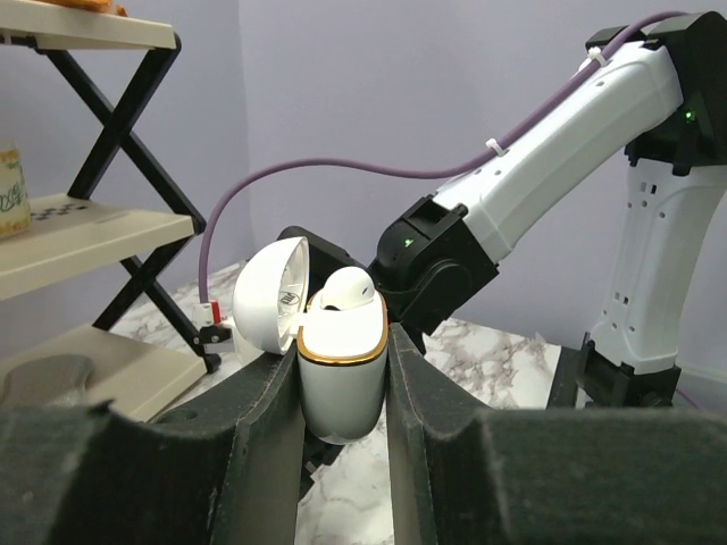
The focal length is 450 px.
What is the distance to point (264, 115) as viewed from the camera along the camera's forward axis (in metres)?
0.937

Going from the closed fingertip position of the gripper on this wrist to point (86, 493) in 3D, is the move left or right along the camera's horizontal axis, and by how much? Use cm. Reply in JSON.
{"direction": "left", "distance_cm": 1.7}

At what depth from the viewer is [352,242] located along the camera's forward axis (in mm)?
938

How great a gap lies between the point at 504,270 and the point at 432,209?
50.6 cm

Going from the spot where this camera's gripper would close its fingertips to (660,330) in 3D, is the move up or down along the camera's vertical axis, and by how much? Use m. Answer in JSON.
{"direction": "down", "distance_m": 0.030}

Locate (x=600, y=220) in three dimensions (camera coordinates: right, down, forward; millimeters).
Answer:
(368, -90, 696)

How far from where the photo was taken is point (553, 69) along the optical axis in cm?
66.0

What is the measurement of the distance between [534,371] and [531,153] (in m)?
0.453

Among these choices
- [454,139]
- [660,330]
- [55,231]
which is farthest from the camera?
[454,139]

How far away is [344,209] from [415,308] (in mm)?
646

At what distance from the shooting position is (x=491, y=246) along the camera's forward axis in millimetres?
315

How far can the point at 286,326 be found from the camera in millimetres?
115

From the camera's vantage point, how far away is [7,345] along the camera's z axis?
62.3cm

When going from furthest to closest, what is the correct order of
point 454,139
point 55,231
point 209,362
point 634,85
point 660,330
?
1. point 454,139
2. point 209,362
3. point 55,231
4. point 660,330
5. point 634,85

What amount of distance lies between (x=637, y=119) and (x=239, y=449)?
35.2 cm

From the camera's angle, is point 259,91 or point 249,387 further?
point 259,91

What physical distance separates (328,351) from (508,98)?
2.333 ft

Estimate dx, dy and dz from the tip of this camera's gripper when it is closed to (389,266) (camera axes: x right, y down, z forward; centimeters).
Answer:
(2.3, -2.7, 17.8)

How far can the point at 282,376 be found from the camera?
0.324 feet

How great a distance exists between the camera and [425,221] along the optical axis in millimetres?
329

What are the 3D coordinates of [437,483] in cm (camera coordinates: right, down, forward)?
(0.8, 2.4, 5.2)

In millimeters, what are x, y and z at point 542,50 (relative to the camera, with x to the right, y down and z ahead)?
(263, -340, 658)

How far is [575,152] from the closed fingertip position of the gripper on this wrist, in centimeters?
24.8

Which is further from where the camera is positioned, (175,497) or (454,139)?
(454,139)

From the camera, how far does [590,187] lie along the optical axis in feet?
2.251

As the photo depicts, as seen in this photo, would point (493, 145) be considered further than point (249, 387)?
Yes

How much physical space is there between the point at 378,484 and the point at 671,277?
1.129 ft
